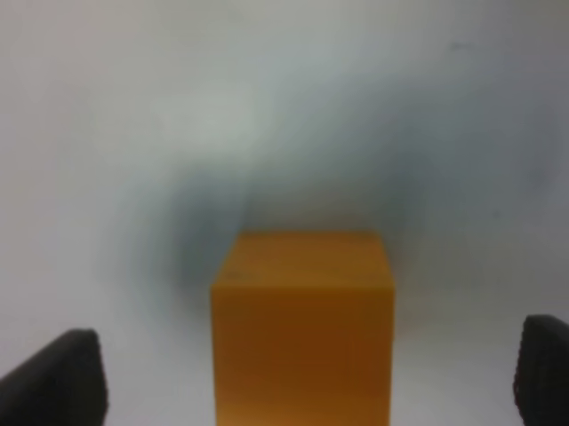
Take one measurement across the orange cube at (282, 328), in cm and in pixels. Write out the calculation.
True size ≈ 3.9 cm
Opposite edges: (212, 328), (394, 328)
Size in the image = 394 − 212 = 182 px
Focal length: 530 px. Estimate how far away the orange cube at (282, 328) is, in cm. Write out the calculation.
Depth = focal length × true size ÷ size in the image = 530 × 3.9 ÷ 182 = 11.4 cm
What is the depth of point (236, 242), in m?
0.144
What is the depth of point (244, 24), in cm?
13.9
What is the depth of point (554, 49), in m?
0.133
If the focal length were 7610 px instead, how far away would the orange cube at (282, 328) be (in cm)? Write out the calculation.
Depth = focal length × true size ÷ size in the image = 7610 × 3.9 ÷ 182 = 163.1 cm
